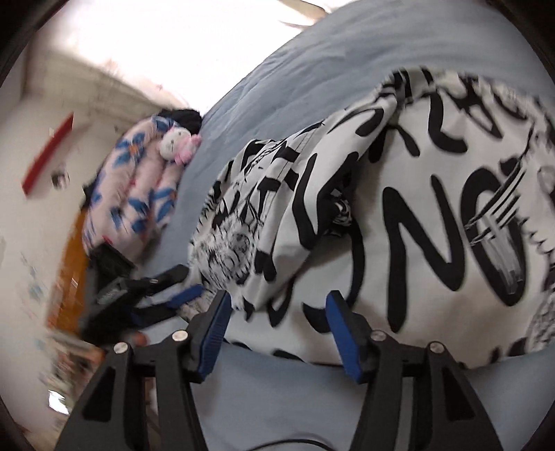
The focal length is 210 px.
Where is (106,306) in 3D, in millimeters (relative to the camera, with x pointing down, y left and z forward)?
(79, 200, 179)

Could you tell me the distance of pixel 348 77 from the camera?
26.8 centimetres

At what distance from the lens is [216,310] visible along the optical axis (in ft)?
0.314

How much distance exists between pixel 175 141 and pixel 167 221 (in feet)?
1.147

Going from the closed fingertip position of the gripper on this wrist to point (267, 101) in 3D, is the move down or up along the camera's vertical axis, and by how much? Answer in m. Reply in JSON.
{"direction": "up", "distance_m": 0.387}

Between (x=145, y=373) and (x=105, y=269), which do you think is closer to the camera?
(x=145, y=373)

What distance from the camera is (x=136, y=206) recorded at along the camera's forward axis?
664mm

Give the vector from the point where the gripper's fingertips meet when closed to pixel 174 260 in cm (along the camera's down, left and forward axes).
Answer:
(2.5, 29.4, 42.3)

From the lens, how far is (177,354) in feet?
0.212

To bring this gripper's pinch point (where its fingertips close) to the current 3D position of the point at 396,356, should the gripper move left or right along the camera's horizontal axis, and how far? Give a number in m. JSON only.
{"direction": "right", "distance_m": 0.042}

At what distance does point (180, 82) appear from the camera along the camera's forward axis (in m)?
0.876

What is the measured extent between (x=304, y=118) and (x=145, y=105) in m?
1.295

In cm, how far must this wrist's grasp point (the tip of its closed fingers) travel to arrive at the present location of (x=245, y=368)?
14.4

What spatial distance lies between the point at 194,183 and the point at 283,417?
2.223 feet

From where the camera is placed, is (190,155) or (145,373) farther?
(190,155)

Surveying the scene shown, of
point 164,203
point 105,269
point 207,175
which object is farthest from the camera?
point 164,203

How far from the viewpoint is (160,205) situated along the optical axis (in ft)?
2.441

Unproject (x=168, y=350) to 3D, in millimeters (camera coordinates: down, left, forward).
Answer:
(43, 42, 65)

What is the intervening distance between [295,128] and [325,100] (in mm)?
72

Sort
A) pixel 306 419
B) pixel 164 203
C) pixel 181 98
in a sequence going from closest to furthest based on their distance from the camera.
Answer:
pixel 306 419
pixel 164 203
pixel 181 98

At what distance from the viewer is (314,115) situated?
0.294 m

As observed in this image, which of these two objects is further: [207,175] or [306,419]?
[207,175]

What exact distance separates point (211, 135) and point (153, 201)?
34.5 cm

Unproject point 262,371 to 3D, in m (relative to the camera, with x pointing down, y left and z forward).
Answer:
(0.138, 0.016, 0.191)

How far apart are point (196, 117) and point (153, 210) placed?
0.630 m

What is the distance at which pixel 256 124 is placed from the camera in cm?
46.3

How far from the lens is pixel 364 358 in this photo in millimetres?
66
